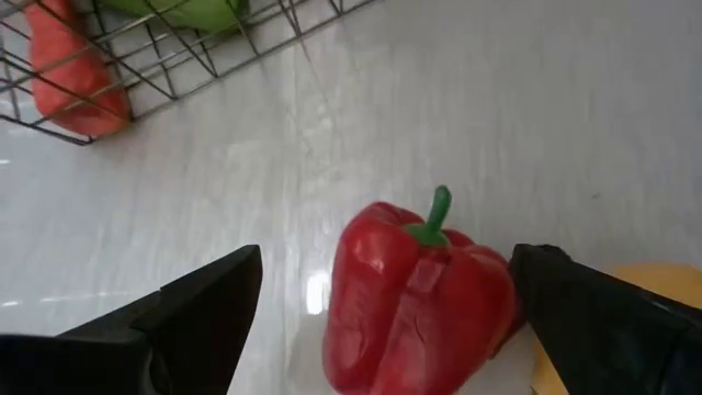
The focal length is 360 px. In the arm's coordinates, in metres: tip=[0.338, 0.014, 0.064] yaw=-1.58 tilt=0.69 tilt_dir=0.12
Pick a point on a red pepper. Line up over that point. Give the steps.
Red pepper: pixel (417, 296)
Spot straight below the gripper: (387, 266)
Gap right in the image: about 0.009 m
Gap up in the image: about -0.009 m
Image right, in the arm's axes = (cos(yaw), sin(yaw)) = (cos(-1.58), sin(-1.58)) = (-0.009, -1.000)
Image up, in the arm's axes = (-sin(yaw), cos(yaw)) = (1.000, -0.009)
Move = gap right * image right + gap up * image up = 0.009 * (-0.009, -1.000) + (-0.009) * (1.000, -0.009) = (-0.009, -0.009) m
New position = tip + move = (0.338, 0.014) + (-0.009, -0.009) = (0.329, 0.005) m
Distance to move = sqrt((-0.009)^2 + (-0.009)^2) = 0.013 m
Lined up already (within 0.02 m)? 0.013 < 0.02, so yes
